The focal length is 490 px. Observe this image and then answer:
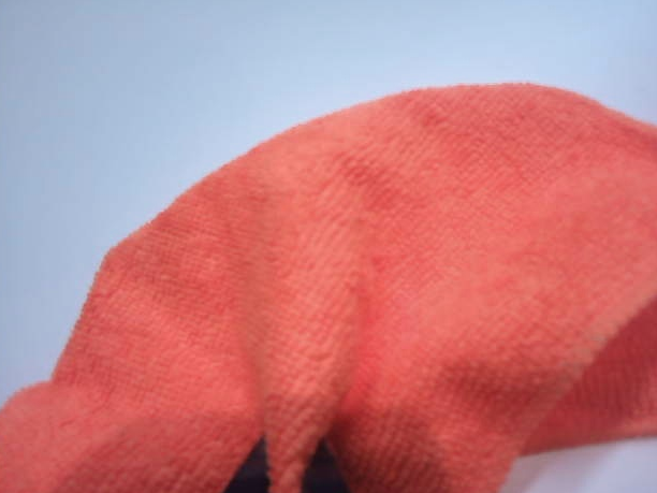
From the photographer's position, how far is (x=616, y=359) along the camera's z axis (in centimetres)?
11.2

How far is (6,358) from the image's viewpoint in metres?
0.142

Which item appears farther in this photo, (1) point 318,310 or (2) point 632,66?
(2) point 632,66

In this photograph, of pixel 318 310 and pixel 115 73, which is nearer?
pixel 318 310

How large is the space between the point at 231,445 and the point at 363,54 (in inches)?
5.21

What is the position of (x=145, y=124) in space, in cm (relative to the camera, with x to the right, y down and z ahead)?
(-6.5, -4.3, 17.5)

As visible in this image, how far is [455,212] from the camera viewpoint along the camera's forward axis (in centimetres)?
12.3

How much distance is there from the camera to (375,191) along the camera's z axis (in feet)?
0.399

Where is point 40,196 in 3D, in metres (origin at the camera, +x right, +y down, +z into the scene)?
(-0.097, -0.017, 0.168)

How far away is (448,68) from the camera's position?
0.529 ft

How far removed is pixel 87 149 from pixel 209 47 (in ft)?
0.193

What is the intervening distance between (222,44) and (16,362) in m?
0.128

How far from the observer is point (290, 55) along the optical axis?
0.178 metres

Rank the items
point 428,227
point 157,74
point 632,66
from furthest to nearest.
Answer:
point 157,74, point 632,66, point 428,227

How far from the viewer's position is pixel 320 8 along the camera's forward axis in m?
0.187

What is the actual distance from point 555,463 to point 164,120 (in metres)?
0.157

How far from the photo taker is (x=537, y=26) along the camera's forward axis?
6.40 inches

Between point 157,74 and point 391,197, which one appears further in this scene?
point 157,74

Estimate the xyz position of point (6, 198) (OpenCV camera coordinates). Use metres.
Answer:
(-0.110, -0.017, 0.171)

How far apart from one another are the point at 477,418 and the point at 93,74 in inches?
7.21

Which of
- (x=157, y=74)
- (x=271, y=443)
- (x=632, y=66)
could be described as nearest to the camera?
(x=271, y=443)

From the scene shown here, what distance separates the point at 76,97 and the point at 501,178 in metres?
0.158

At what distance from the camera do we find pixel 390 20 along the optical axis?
0.579 ft
